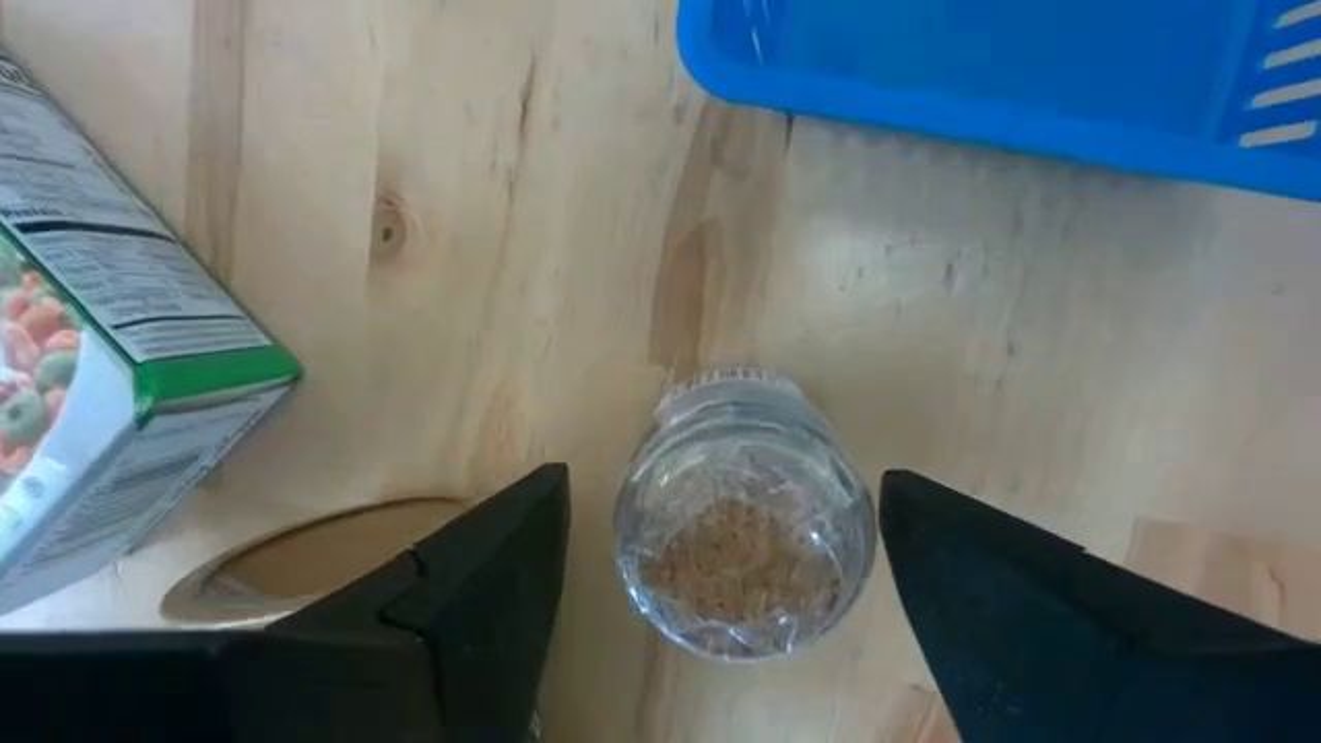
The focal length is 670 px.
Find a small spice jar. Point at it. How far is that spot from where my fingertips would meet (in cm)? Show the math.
Where the fingertips would meet: at (728, 494), depth: about 11.0 cm
Small spice jar: at (744, 519), depth: about 8.9 cm
Ahead = object depth - fingertip depth = 8.9 - 11.0 = -2.1 cm
Right of the fingertips: about 0.0 cm
Down from the fingertips: about 0.0 cm
Distance = sqrt(ahead^2 + right^2 + down^2) = sqrt((-2.1)^2 + 0.0^2 + 0.0^2) = 2.1 cm
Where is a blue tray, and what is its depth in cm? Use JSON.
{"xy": [1012, 85], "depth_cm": 13.1}
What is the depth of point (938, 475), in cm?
14.5
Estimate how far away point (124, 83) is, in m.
0.146
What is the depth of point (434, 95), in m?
0.141
